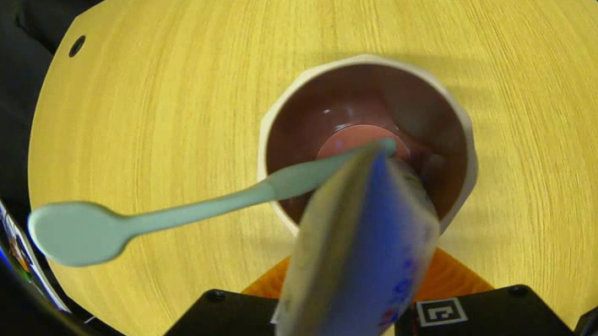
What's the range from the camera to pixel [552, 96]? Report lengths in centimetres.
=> 21.5 centimetres.
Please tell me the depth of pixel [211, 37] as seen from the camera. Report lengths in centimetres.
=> 32.9 centimetres.
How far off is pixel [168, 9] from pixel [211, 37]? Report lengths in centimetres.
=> 15.8 centimetres.
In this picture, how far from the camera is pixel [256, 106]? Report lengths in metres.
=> 0.307 metres.
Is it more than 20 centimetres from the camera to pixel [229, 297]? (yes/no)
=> No.
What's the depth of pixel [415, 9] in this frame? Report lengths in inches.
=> 10.3 inches.
